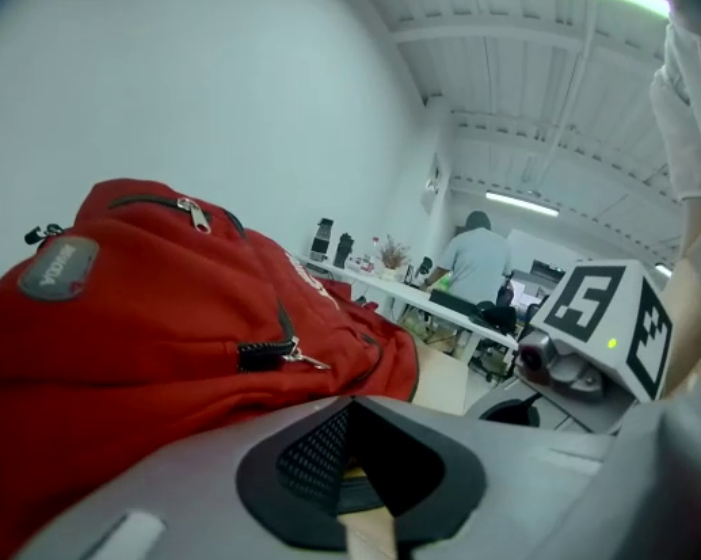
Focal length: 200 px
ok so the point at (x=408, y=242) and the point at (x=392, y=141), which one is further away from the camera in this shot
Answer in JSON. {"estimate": "point at (x=408, y=242)"}
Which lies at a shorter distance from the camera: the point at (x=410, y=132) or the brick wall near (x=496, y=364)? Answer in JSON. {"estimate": null}
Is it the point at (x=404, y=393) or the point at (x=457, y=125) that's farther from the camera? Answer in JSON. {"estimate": "point at (x=457, y=125)"}
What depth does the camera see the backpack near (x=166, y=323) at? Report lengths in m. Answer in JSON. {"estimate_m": 0.06}
